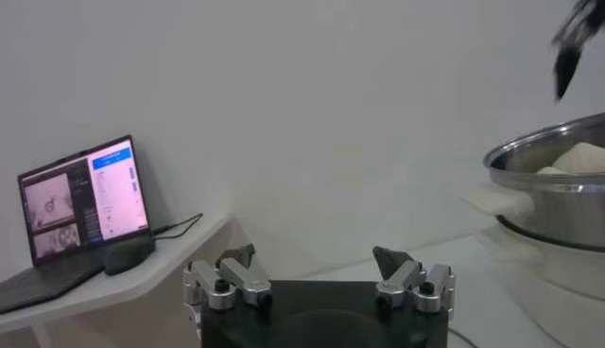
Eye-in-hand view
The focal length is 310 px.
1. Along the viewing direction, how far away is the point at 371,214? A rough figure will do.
In camera coordinates, the point at 371,214 has a depth of 71 centimetres.
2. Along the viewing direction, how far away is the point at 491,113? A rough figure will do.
In camera coordinates, the point at 491,113 has a depth of 64 centimetres.
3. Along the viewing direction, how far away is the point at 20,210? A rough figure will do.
In camera coordinates, the point at 20,210 has a depth of 85 centimetres.
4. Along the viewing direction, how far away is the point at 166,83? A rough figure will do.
In camera coordinates, the point at 166,83 has a depth of 73 centimetres.
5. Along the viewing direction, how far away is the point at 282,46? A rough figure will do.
In camera coordinates, the point at 282,46 has a depth of 67 centimetres.
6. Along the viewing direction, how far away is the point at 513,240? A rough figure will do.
In camera coordinates, the point at 513,240 has a depth of 35 centimetres.
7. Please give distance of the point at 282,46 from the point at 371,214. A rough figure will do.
In the real scene, the point at 282,46 and the point at 371,214 are separated by 42 centimetres, point to point.
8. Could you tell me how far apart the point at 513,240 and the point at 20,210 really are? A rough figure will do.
The estimated distance from the point at 20,210 to the point at 513,240 is 114 centimetres.
